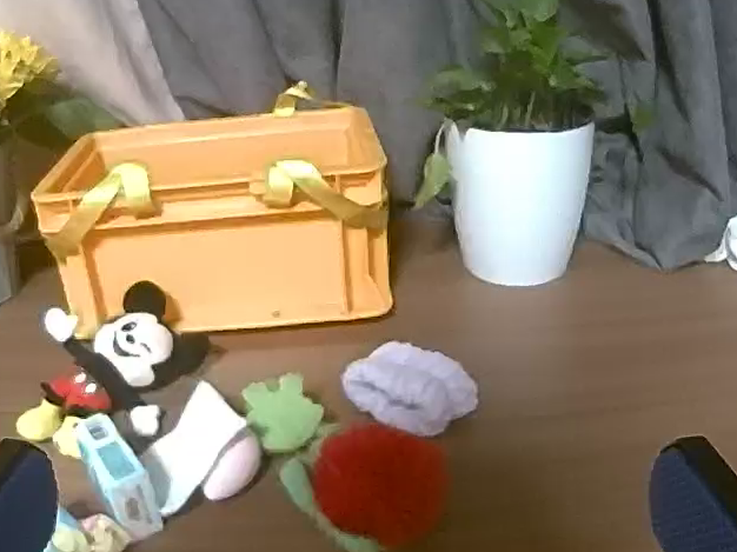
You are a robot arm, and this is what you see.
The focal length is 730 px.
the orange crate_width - 0.278 meters
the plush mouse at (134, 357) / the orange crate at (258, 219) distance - 0.146 meters
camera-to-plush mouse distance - 0.521 meters
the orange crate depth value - 0.575 meters
